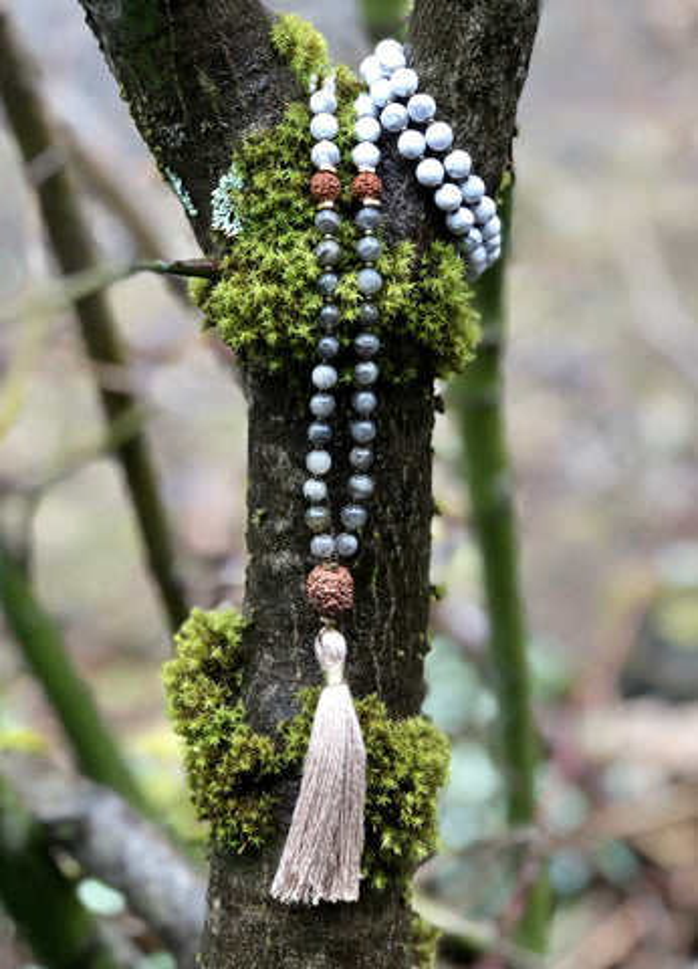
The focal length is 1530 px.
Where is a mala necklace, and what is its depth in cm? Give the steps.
Location: (331, 586)
Edge pixels: (307, 901), (398, 47)
Apparent size = sqrt((398 - 307)^2 + (901 - 47)^2) = 859 px
True size ≈ 26.3 cm
Distance = focal length * true size / apparent size = 1530 * 26.3 / 859 = 46.8 cm
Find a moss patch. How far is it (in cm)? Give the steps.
Location: (265, 760)
Edge pixels: (164, 681), (436, 830)
Apparent size = sqrt((436 - 164)^2 + (830 - 681)^2) = 310 px
True size ≈ 10.0 cm
Distance = focal length * true size / apparent size = 1530 * 10.0 / 310 = 49.4 cm
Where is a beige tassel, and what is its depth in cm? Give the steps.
Location: (327, 796)
Edge pixels: (315, 903), (339, 632)
Apparent size = sqrt((339 - 315)^2 + (903 - 632)^2) = 272 px
True size ≈ 8.2 cm
Distance = focal length * true size / apparent size = 1530 * 8.2 / 272 = 46.1 cm
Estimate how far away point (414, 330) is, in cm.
47.5
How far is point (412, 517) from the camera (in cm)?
49.1
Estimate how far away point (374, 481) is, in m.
0.481
